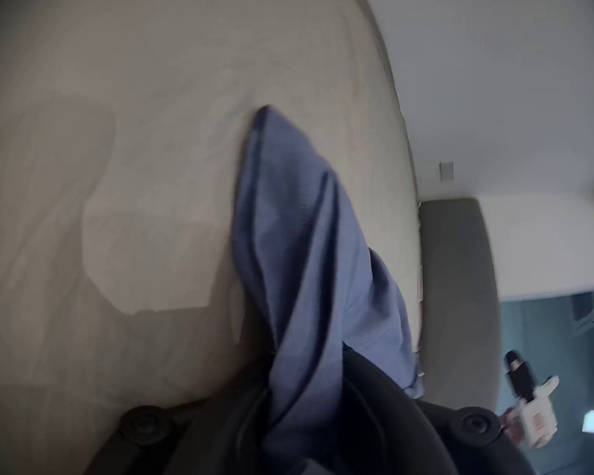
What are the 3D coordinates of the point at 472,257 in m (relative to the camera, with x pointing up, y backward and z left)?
(-0.130, -1.174, -1.180)

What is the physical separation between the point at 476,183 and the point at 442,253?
29.58 inches

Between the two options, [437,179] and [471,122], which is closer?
[471,122]

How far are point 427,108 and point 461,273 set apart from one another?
1122mm

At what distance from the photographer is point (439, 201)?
1.546 metres

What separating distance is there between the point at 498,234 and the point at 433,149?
0.815 meters

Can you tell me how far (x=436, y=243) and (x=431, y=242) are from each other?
0.042 meters

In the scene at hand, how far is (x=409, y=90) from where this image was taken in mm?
1066

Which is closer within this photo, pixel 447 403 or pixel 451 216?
pixel 447 403

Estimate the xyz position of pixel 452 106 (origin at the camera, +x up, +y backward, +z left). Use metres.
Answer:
(0.866, -1.023, -0.990)

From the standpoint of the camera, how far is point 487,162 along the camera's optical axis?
120.5 cm

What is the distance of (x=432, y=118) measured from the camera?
3.808ft

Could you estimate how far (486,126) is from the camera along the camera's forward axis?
100.2 centimetres

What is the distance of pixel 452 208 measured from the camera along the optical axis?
144.3 cm

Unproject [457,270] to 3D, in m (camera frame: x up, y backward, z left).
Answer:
(-0.219, -1.193, -1.059)

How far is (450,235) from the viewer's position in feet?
4.416

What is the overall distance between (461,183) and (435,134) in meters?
0.531

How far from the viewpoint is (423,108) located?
1.135m

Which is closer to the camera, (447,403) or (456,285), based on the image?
(447,403)

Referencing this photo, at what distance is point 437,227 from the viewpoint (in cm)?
144.3

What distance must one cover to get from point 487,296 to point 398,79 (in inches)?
57.83
